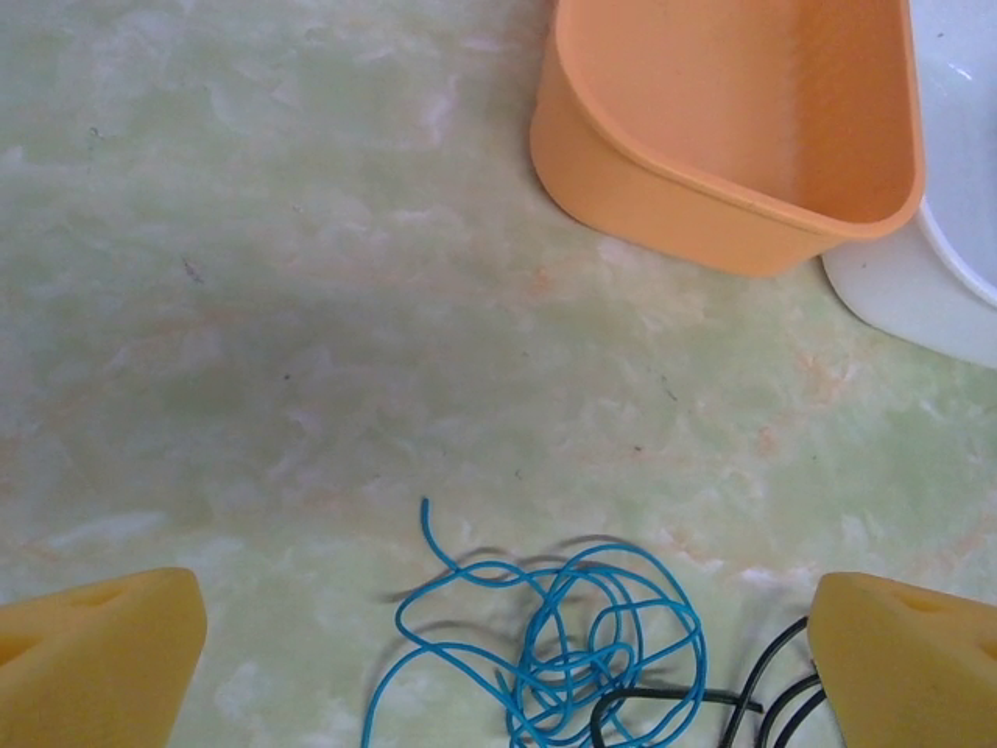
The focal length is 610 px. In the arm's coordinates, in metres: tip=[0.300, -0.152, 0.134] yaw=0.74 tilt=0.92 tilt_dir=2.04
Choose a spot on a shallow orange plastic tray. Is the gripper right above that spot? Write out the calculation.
Shallow orange plastic tray: pixel (736, 136)
Where the gripper would land: (385, 584)
Error right in the image ≈ 0.161 m
Error up in the image ≈ 0.220 m
Image right, in the arm's axes = (cos(yaw), sin(yaw)) = (cos(0.74), sin(0.74)) = (0.738, 0.674)
Image up, in the arm's axes = (-sin(yaw), cos(yaw)) = (-0.674, 0.738)
Move = error right * image right + error up * image up = 0.161 * (0.738, 0.674) + 0.220 * (-0.674, 0.738) = (-0.029, 0.271) m
New position = tip + move = (0.300, -0.152) + (-0.029, 0.271) = (0.271, 0.119) m
Length of the move = sqrt((-0.029)^2 + 0.271^2) = 0.273 m
Lined up (within 0.02 m)? 0.273 >= 0.02, so no
